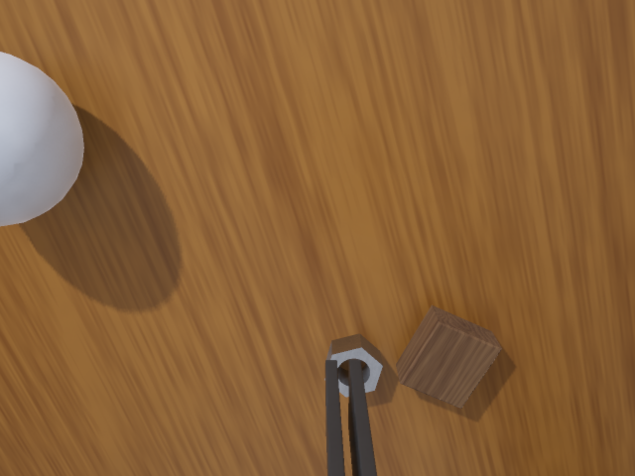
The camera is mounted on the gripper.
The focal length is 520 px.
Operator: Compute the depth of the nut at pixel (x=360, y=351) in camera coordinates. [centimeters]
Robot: about 25.0 centimetres
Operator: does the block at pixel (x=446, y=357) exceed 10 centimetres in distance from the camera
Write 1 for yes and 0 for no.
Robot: 1
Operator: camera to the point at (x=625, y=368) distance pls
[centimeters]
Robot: about 26.7 centimetres
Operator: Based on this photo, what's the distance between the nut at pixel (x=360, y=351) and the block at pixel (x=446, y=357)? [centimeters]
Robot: about 4.1 centimetres
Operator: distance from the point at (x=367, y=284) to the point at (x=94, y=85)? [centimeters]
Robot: about 15.2 centimetres
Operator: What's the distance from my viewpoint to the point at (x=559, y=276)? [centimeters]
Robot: about 25.0 centimetres
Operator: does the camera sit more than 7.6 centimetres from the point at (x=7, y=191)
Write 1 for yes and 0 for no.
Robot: 1
